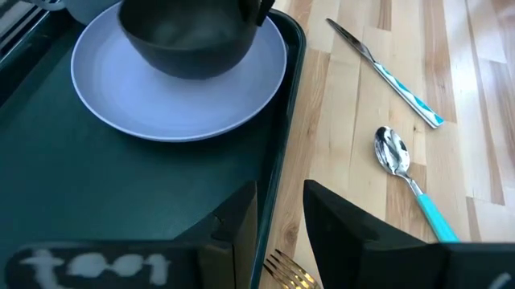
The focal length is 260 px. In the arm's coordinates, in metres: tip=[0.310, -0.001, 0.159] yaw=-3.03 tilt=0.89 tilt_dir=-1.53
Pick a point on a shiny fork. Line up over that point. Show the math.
Shiny fork: at (285, 270)
Going straight down, the gripper lands at: (255, 254)
Gap right in the picture ≈ 0.030 m
Gap up in the picture ≈ -0.014 m
Picture right, in the arm's axes = (cos(yaw), sin(yaw)) = (cos(-3.03), sin(-3.03)) = (-0.994, -0.111)
Picture up, in the arm's axes = (-sin(yaw), cos(yaw)) = (0.111, -0.994)
Move = gap right × picture right + gap up × picture up = 0.030 × (-0.994, -0.111) + (-0.014) × (0.111, -0.994) = (-0.031, 0.011) m
New position = tip + move = (0.310, -0.001) + (-0.031, 0.011) = (0.279, 0.010) m
Distance to move = √((-0.031)² + 0.011²) = 0.033 m
Lined up before the move (within 0.02 m)? 0.033 ≥ 0.02, so no
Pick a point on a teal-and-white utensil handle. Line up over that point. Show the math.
Teal-and-white utensil handle: at (431, 117)
Going straight down, the gripper lands at: (255, 254)
Gap right in the picture ≈ 0.219 m
Gap up in the picture ≈ 0.158 m
Picture right, in the arm's axes = (cos(yaw), sin(yaw)) = (cos(-3.03), sin(-3.03)) = (-0.994, -0.111)
Picture up, in the arm's axes = (-sin(yaw), cos(yaw)) = (0.111, -0.994)
Move = gap right × picture right + gap up × picture up = 0.219 × (-0.994, -0.111) + 0.158 × (0.111, -0.994) = (-0.200, -0.181) m
New position = tip + move = (0.310, -0.001) + (-0.200, -0.181) = (0.110, -0.182) m
Distance to move = √((-0.200)² + (-0.181)²) = 0.270 m
Lined up before the move (within 0.02 m)? 0.270 ≥ 0.02, so no
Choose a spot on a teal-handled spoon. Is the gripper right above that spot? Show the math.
Teal-handled spoon: at (392, 153)
Going straight down, the gripper lands at: (255, 254)
Gap right in the picture ≈ 0.152 m
Gap up in the picture ≈ 0.103 m
Picture right, in the arm's axes = (cos(yaw), sin(yaw)) = (cos(-3.03), sin(-3.03)) = (-0.994, -0.111)
Picture up, in the arm's axes = (-sin(yaw), cos(yaw)) = (0.111, -0.994)
Move = gap right × picture right + gap up × picture up = 0.152 × (-0.994, -0.111) + 0.103 × (0.111, -0.994) = (-0.140, -0.119) m
New position = tip + move = (0.310, -0.001) + (-0.140, -0.119) = (0.170, -0.120) m
Distance to move = √((-0.140)² + (-0.119)²) = 0.184 m
Lined up (within 0.02 m)? 0.184 ≥ 0.02, so no
